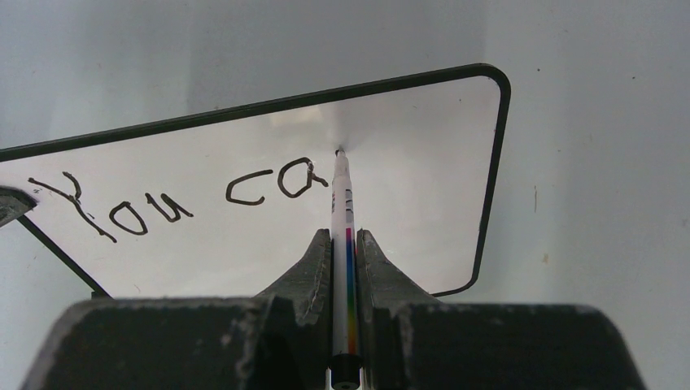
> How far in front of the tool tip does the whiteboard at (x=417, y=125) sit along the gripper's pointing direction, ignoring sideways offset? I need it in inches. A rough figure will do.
Roughly 3 inches ahead of the tips.
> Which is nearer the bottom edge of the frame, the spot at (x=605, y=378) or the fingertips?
The spot at (x=605, y=378) is closer to the bottom edge than the fingertips.
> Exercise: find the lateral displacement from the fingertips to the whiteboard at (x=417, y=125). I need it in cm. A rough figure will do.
It's 4 centimetres right.
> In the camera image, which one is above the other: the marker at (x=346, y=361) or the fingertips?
The fingertips appear above the marker at (x=346, y=361) in the camera image.
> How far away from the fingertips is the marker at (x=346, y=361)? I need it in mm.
That's about 68 millimetres.
